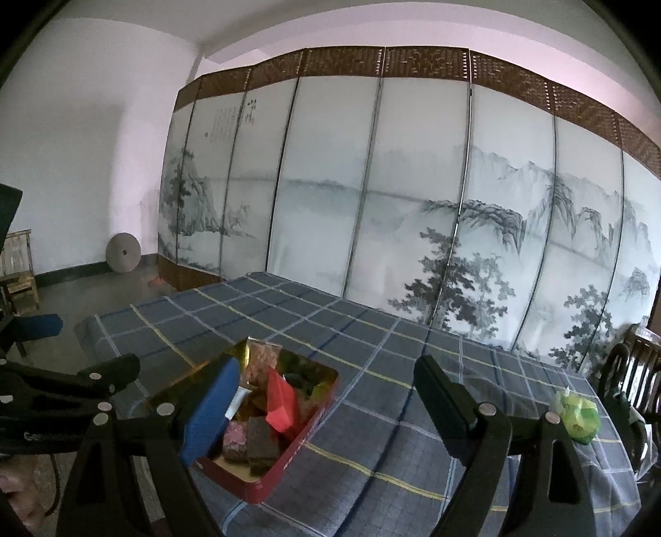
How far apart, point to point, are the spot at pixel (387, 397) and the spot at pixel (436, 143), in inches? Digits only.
45.0
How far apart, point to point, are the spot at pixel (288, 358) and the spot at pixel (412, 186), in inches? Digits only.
41.0
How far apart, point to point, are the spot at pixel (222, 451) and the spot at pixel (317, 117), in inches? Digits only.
60.8
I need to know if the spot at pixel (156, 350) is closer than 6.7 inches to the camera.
no
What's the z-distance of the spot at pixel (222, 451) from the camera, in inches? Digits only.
9.4
